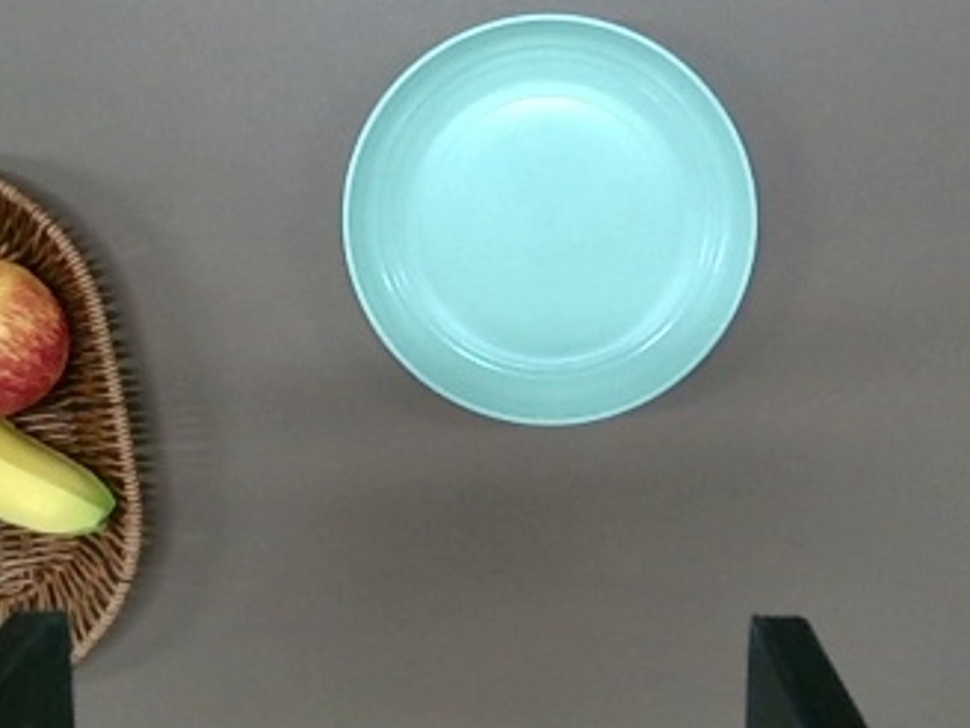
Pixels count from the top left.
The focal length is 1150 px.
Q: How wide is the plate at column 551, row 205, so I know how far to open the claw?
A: 7.7 inches
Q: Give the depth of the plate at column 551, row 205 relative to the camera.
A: 22.3 inches
